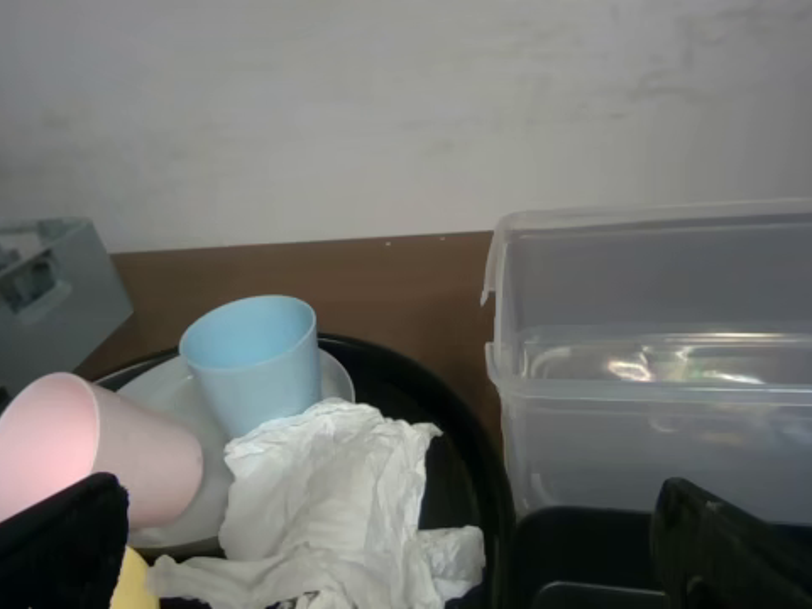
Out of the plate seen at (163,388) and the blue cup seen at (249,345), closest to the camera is the blue cup.
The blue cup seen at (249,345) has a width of 0.070m.
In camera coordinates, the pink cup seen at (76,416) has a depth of 0.278m.
